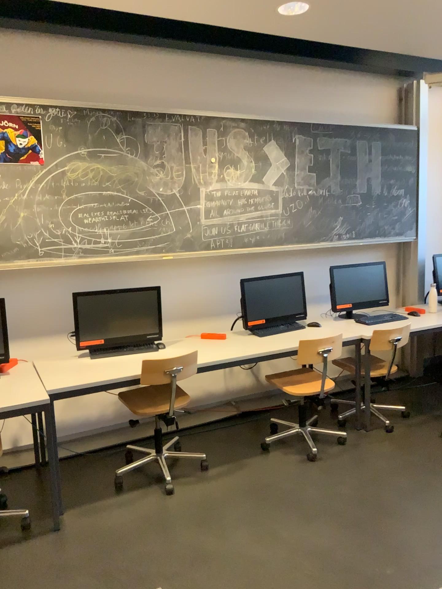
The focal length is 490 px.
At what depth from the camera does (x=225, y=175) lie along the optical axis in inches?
146

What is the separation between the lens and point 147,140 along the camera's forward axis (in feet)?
11.2

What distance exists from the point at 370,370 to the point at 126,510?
2.05 metres

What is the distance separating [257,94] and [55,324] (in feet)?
8.02

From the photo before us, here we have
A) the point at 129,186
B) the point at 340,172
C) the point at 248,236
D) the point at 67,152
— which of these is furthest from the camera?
the point at 340,172

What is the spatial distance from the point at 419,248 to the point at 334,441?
2228 millimetres

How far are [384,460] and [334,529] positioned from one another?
2.75 ft

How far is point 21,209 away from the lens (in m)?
3.08

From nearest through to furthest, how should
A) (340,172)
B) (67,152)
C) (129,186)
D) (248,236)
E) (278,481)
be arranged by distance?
(278,481) → (67,152) → (129,186) → (248,236) → (340,172)

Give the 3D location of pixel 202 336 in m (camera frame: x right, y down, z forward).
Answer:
(-0.13, 0.35, 3.56)

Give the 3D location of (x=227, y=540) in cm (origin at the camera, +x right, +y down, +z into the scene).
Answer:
(4, 125, 243)

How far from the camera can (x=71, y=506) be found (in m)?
2.77

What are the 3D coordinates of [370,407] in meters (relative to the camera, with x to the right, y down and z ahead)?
(1.19, 0.94, 3.88)

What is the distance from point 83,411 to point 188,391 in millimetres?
886

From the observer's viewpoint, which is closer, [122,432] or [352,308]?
[122,432]

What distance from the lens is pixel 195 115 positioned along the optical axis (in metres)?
3.63

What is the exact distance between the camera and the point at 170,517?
2.64 metres

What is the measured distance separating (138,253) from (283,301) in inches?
46.9

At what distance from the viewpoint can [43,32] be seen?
3189mm

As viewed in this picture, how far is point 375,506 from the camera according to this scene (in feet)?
8.75

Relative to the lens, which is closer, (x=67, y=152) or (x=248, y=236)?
(x=67, y=152)

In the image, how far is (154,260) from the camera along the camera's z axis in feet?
12.2

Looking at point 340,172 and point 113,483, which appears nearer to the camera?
point 113,483
